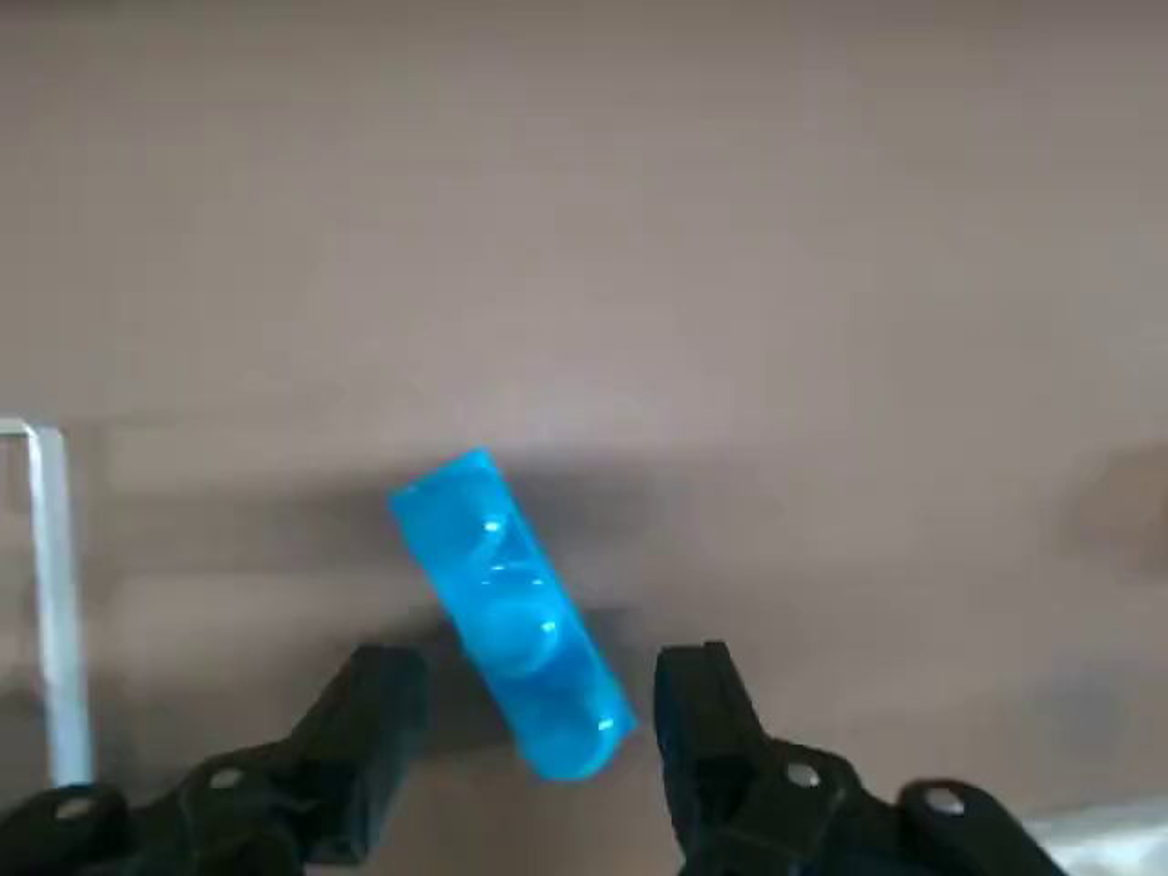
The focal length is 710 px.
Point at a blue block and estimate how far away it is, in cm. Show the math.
Location: (511, 615)
Edges: (432, 472), (599, 771)
Apparent size = √((599 - 432)² + (771 - 472)²) = 342 px
True size ≈ 9.3 cm
Depth = focal length × true size / apparent size = 710 × 9.3 / 342 = 19.3 cm
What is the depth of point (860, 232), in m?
0.258
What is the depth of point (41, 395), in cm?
23.0
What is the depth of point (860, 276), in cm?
25.8
